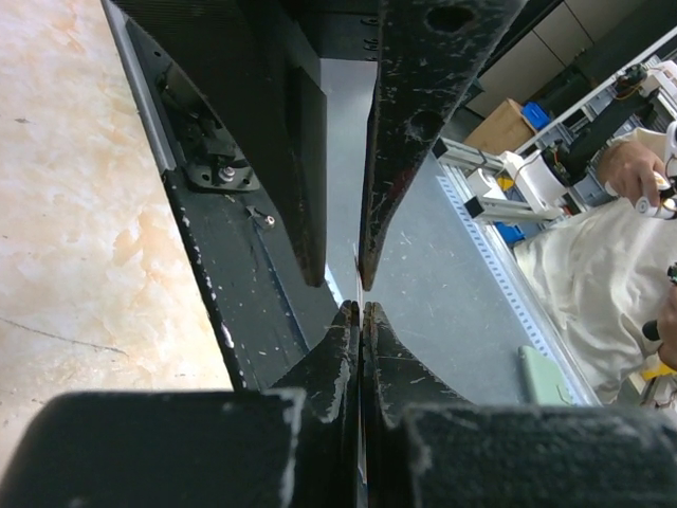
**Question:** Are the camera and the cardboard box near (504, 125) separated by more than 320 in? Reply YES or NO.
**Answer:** NO

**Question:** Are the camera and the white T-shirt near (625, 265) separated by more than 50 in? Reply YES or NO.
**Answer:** NO

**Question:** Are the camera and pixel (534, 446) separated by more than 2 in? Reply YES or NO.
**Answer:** NO

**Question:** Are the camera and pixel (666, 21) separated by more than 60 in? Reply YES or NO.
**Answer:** YES

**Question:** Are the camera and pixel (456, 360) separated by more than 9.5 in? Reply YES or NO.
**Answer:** YES

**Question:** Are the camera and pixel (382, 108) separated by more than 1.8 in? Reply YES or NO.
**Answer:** YES

